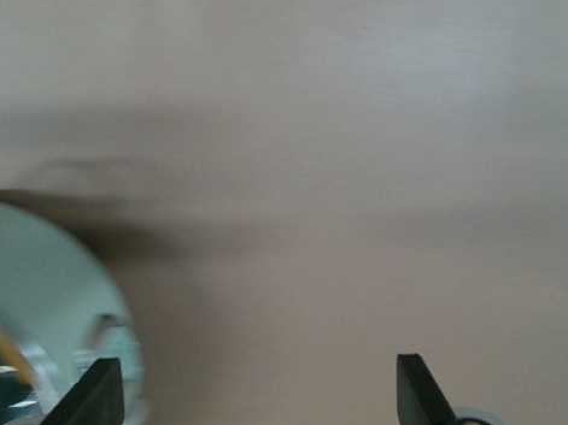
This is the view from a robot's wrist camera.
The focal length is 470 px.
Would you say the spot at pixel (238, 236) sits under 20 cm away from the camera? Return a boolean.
false

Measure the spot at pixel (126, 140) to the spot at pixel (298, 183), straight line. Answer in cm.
13.8

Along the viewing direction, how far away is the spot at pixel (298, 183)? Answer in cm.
37.4

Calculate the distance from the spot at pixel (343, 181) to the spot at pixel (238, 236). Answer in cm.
9.6

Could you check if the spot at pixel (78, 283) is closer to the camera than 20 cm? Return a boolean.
false

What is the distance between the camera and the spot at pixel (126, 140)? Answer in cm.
35.9

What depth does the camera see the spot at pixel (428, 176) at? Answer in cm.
37.8

